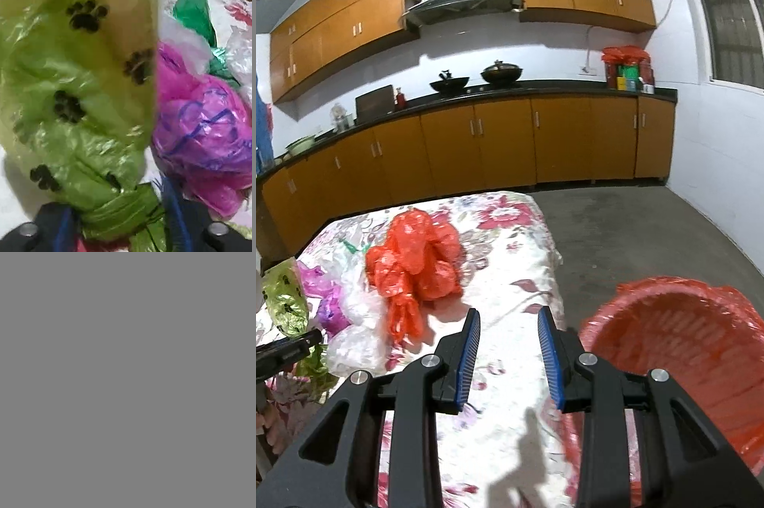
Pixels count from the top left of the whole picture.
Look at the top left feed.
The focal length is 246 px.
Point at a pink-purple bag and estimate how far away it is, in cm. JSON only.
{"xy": [209, 138], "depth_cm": 11.1}
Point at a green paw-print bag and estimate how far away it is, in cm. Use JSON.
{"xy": [69, 86], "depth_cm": 9.2}
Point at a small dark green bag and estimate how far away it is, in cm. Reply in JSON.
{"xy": [195, 16], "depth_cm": 17.7}
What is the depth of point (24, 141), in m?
0.084
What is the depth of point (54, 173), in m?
0.087
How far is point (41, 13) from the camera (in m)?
0.082
